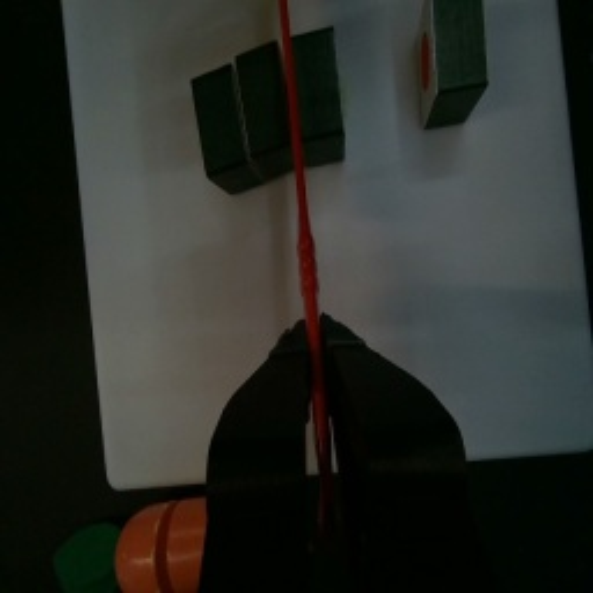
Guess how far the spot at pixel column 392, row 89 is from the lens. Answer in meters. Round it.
0.18
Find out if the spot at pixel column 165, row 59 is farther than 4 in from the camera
yes
